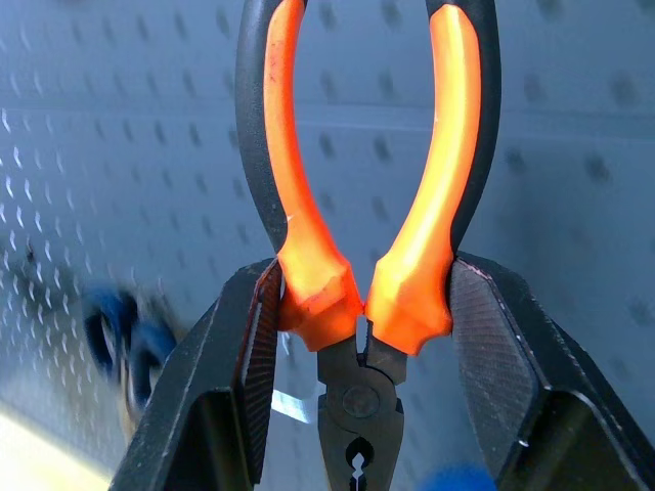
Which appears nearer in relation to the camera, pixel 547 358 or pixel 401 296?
pixel 547 358

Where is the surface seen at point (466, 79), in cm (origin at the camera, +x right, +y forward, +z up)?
(2.7, 7.5, 3.1)

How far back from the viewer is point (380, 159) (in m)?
0.149

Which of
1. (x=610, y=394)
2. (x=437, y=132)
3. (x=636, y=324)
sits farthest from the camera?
(x=636, y=324)

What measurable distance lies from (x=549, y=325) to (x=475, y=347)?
16 millimetres

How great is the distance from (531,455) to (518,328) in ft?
0.063

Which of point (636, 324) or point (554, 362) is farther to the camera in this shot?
point (636, 324)

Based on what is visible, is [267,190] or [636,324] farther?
[636,324]

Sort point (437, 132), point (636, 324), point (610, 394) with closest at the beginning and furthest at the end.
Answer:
point (610, 394), point (437, 132), point (636, 324)

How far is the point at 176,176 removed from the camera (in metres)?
0.186

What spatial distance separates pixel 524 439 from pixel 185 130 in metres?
0.166

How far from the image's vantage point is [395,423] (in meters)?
0.095

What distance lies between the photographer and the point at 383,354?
91 mm

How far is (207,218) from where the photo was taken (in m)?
0.186

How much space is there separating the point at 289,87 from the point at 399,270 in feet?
0.141

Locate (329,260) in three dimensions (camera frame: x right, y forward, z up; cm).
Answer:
(0.1, 8.5, -0.3)

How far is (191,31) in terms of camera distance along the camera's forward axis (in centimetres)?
15.7

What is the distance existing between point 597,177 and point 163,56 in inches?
6.72

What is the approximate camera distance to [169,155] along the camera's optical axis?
0.604 ft

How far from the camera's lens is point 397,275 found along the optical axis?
0.084 metres

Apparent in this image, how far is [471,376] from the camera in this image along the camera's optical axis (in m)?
0.080

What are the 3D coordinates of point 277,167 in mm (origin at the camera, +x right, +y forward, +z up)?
(-9, 80, 15)

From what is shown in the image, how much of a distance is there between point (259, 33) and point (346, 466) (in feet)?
0.323
